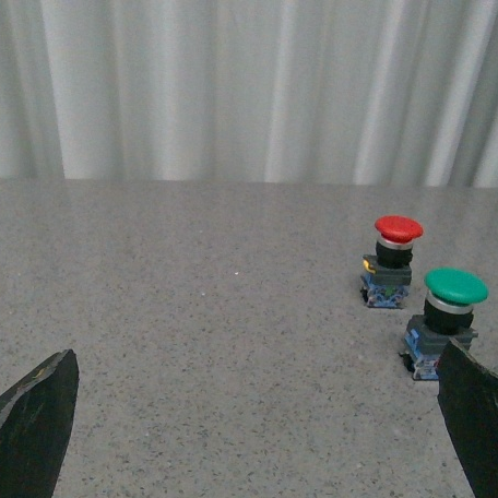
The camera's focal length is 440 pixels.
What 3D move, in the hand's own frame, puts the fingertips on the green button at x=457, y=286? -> 15.2 cm to the right, 8.2 cm down, 16.0 cm forward
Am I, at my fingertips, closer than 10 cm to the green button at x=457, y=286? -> no
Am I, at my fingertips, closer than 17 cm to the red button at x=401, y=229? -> no
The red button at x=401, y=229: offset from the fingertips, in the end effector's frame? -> 14.6 cm to the right, 7.9 cm down, 24.2 cm forward
